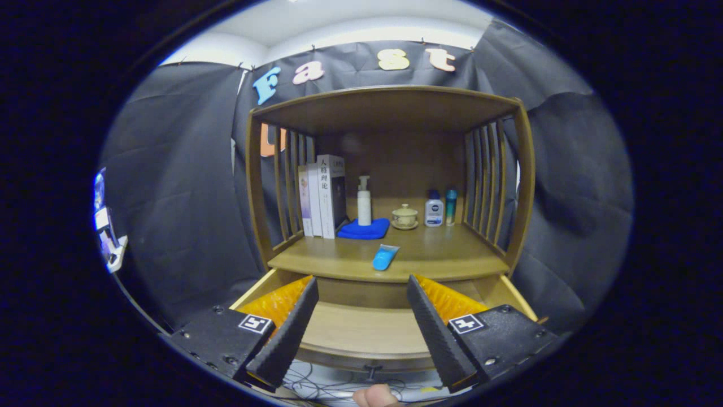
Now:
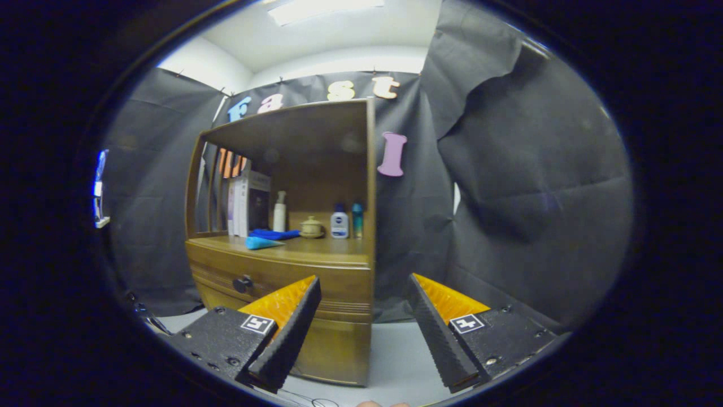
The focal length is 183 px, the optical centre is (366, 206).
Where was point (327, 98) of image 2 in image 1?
[380, 66]
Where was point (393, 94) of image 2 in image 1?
[451, 67]
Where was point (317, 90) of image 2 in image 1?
[363, 57]
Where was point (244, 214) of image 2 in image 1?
[329, 211]
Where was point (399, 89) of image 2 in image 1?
[456, 63]
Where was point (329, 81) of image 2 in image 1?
[375, 48]
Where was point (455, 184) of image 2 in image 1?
[517, 163]
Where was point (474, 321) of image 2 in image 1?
on the gripper
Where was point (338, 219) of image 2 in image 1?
[434, 207]
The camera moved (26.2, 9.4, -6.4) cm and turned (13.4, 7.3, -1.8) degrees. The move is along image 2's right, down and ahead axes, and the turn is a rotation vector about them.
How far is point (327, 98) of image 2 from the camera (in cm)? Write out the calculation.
Match in image 1: (380, 66)
Lens distortion: too large to triangulate
Depth by eye ≈ 102.6 cm
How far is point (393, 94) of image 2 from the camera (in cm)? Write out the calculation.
Match in image 1: (451, 67)
Lens distortion: too large to triangulate
Depth by eye ≈ 102.9 cm
